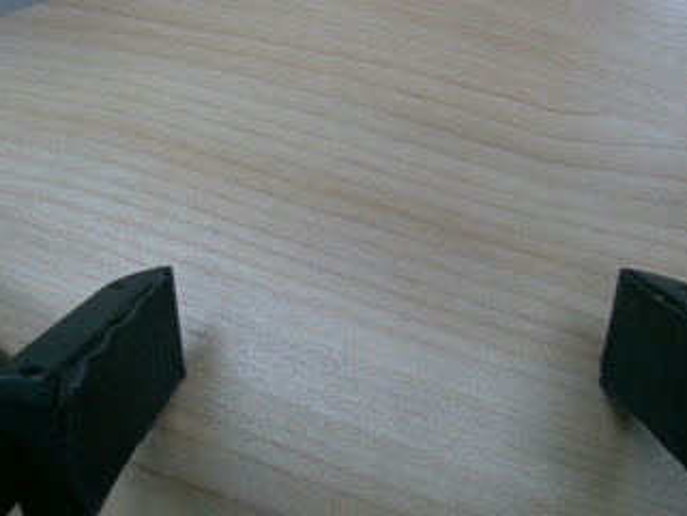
Input: What is the direct line distance between the surface at x=318, y=390 and the surface at x=123, y=252? Use centimeters.
Output: 5.7 cm
Input: Using depth, how far is the surface at x=385, y=138 from the surface at x=619, y=218? Use centimeters.
Output: 6.2 cm
Input: The surface at x=619, y=218 vs the surface at x=181, y=93, which is nearer the lens?
Output: the surface at x=619, y=218
Input: Looking at this photo, what's the depth of the surface at x=318, y=390? Use centimeters.
Output: 9.5 cm
Input: I want to know how far the surface at x=385, y=138 is from the camera. Use centimeters.
Output: 12.5 cm
Input: The surface at x=666, y=325 — depth? Use centimeters.
Output: 6.8 cm
